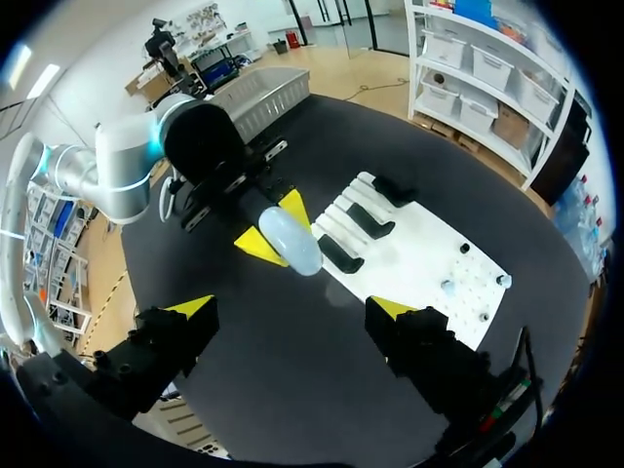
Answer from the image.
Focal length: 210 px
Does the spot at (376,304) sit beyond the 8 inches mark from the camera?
No.
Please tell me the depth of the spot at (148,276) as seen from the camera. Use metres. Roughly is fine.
0.35
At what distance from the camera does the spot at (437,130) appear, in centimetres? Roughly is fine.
119
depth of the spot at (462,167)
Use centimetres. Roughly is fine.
27
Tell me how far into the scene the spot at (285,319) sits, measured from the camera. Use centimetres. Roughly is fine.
25
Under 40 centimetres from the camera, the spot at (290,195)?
Yes.
